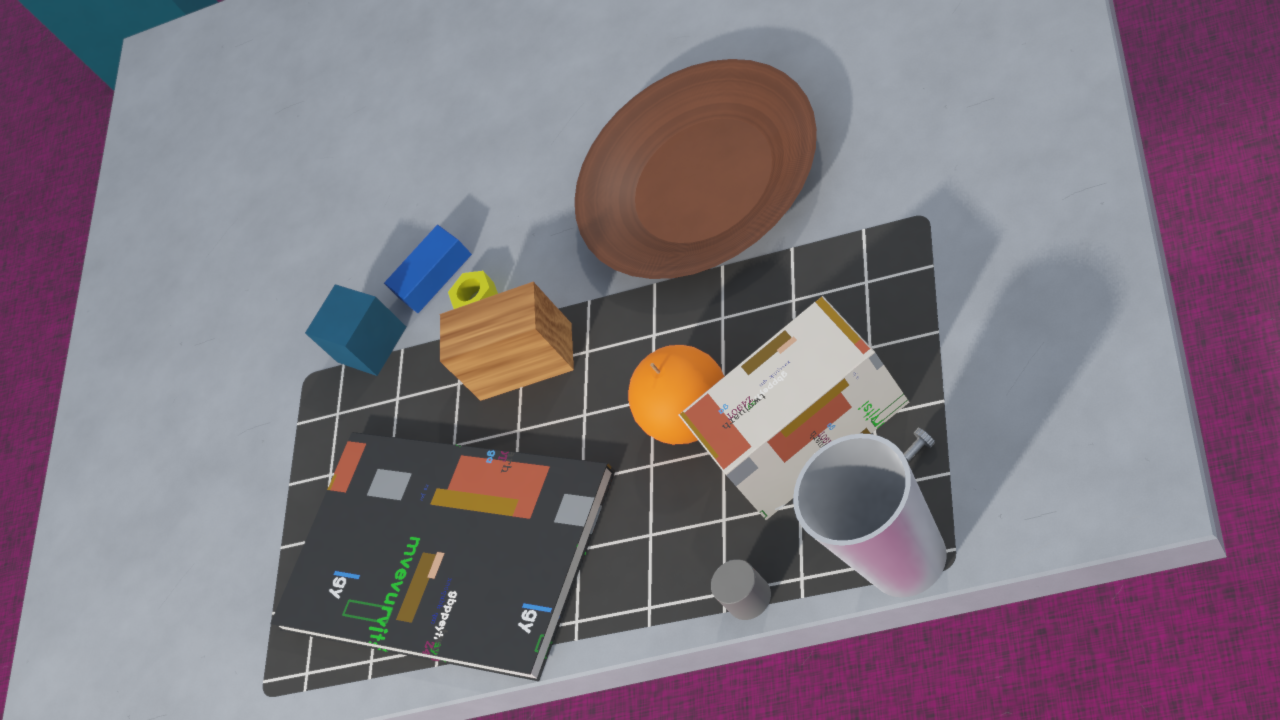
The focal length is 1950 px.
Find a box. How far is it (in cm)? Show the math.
Pixel: (792, 404)
Edge pixels: (721, 468), (868, 346)
Apparent size = sqrt((868 - 721)^2 + (468 - 346)^2) = 191 px
Actual size: about 11.9 cm
Distance from the camera = focal length * actual size / apparent size = 1950 * 11.9 / 191 = 121.5 cm
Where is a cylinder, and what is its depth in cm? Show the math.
Pixel: (740, 589)
Edge pixels: (719, 567), (763, 611)
Apparent size = sqrt((763 - 719)^2 + (611 - 567)^2) = 62 px
Actual size: about 3.9 cm
Distance from the camera = focal length * actual size / apparent size = 1950 * 3.9 / 62 = 122.7 cm
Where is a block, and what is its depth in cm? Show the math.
Pixel: (506, 341)
Edge pixels: (441, 362), (568, 320)
Apparent size = sqrt((568 - 441)^2 + (362 - 320)^2) = 134 px
Actual size: about 9.7 cm
Distance from the camera = focal length * actual size / apparent size = 1950 * 9.7 / 134 = 141.2 cm
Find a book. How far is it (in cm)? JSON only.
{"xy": [446, 552], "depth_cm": 135.4}
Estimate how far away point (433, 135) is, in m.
1.601
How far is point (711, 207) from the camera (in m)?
1.420
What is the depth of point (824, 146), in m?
1.407
